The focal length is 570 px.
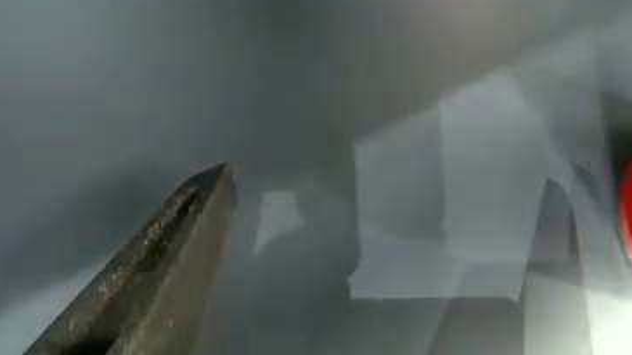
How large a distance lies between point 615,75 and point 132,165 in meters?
0.151

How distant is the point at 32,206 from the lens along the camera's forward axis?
0.166 meters

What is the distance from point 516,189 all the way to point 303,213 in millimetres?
62

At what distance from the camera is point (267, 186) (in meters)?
0.164

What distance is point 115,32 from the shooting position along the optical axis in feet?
0.605

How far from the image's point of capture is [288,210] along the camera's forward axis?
0.161 m

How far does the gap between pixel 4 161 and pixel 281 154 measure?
0.075 m

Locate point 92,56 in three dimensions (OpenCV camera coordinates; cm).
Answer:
(-6.4, -3.5, 18.2)

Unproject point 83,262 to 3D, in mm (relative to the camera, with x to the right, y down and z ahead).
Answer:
(-60, 23, 160)

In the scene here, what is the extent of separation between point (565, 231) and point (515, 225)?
1.5cm

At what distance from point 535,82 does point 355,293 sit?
0.087 m

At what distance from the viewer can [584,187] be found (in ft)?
0.522

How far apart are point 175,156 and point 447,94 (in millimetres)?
82

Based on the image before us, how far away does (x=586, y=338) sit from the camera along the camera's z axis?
0.473 ft

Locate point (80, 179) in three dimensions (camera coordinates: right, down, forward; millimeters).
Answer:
(-64, 1, 168)

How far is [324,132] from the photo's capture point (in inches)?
6.66

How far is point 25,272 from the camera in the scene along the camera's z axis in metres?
0.160

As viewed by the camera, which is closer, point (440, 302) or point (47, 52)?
point (440, 302)

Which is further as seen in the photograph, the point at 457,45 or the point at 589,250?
the point at 457,45

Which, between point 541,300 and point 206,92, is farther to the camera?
point 206,92

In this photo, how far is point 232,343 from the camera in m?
0.150
